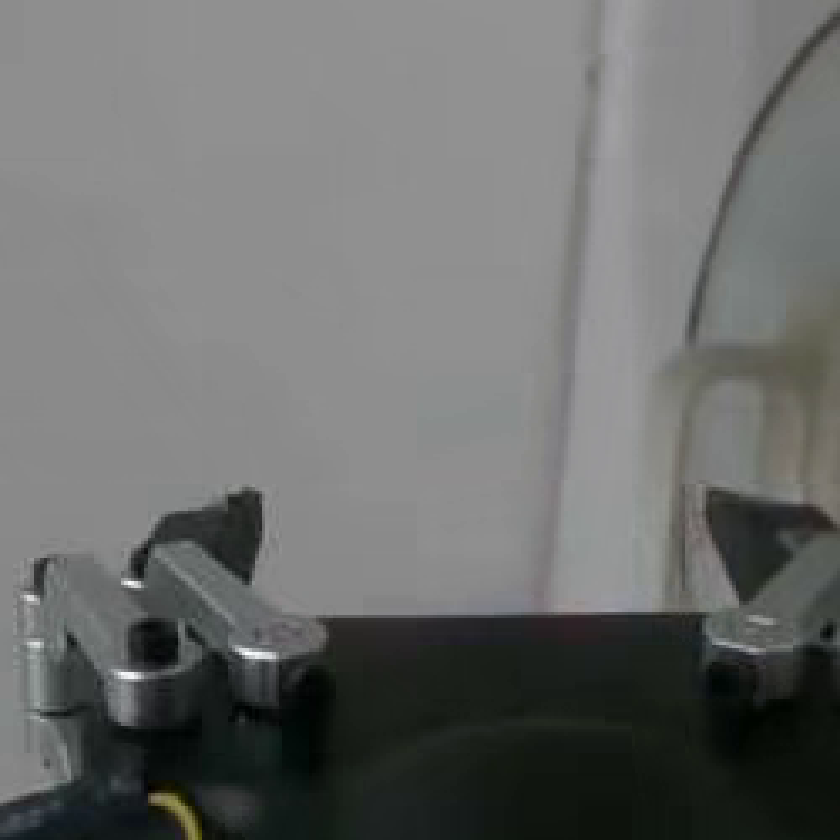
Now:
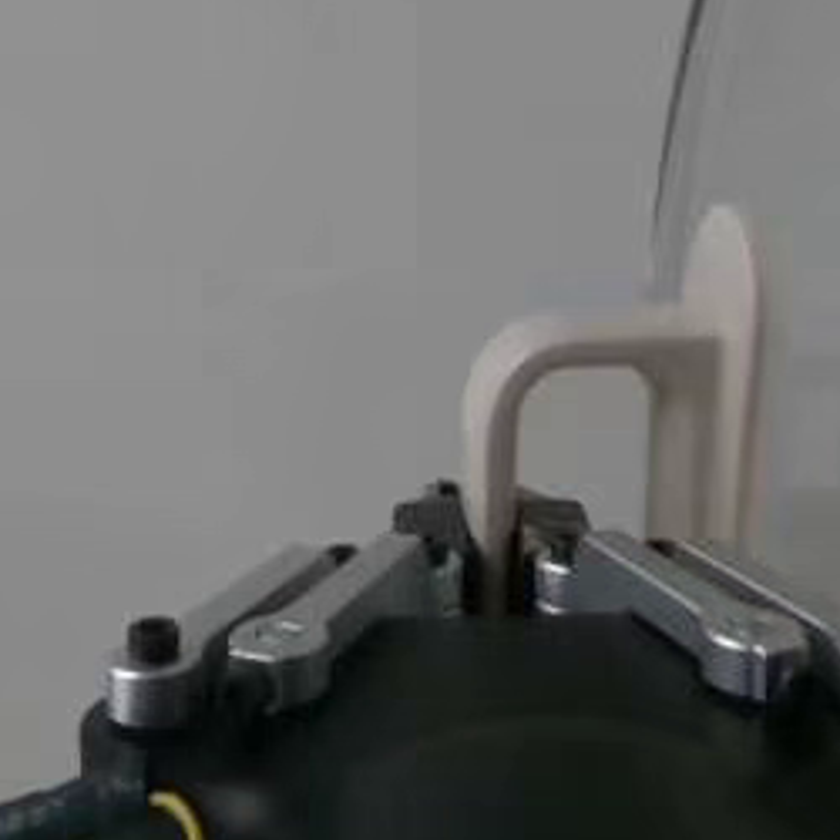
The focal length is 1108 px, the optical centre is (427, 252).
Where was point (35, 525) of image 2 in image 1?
out of view
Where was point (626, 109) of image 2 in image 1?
[137, 311]
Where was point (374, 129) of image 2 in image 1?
out of view
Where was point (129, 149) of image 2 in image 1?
out of view
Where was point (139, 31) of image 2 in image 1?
out of view
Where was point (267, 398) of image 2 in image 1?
out of view
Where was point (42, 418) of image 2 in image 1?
out of view
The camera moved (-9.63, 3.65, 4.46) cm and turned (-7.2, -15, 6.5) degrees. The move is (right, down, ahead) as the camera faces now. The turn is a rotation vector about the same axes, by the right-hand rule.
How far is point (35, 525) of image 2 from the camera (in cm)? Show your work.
Match in image 1: out of view, so can't triangulate
Depth ≈ 65.3 cm
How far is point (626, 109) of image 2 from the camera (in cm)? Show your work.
Match in image 1: (137, 311)
Lens distortion: small
Corrected for the turn = (137, 311) rotated by (7.2, 15, -6.5) degrees = (434, 187)
Disparity in x = 434 − 626 = -192 px
Pixels from centre = 434 − 427 = 7 px
Depth = (focal length × move right − pixels from centre × move ahead) / disparity = (1108 × (-9.63) − 7 × 4.46) / (-192) = (-10670.04 − 31.22) / (-192) = -10701.26 / (-192) = 55.7 cm
